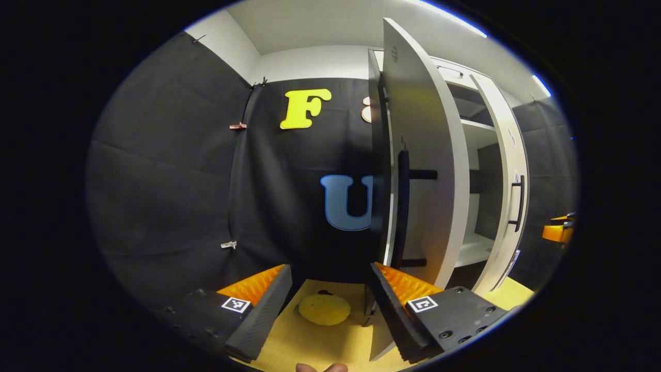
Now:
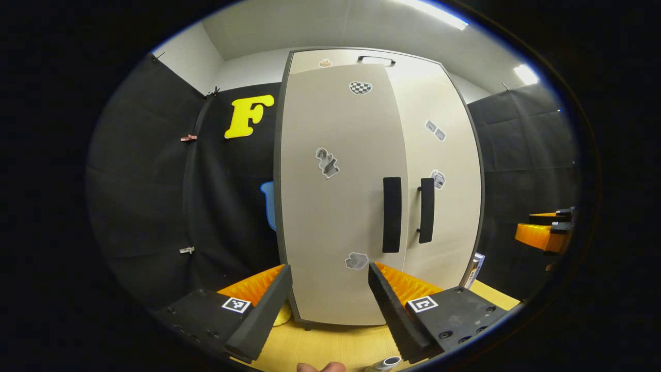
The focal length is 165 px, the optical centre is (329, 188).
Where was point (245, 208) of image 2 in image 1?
[301, 203]
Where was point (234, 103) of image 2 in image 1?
[288, 94]
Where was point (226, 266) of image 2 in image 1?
[271, 262]
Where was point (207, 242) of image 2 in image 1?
[253, 237]
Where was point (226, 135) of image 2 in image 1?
[282, 126]
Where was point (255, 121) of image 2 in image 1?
[313, 113]
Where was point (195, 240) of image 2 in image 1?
[238, 234]
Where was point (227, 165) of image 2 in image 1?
[284, 157]
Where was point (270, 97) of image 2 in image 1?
[327, 91]
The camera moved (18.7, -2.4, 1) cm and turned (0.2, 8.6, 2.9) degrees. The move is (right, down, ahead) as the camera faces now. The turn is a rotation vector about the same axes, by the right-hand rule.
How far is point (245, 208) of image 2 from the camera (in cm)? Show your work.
In image 1: (301, 203)
Lens distortion: too large to triangulate
Depth ≈ 77.7 cm
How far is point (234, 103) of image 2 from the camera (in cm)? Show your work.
In image 1: (288, 94)
Lens distortion: too large to triangulate
Depth ≈ 79.3 cm
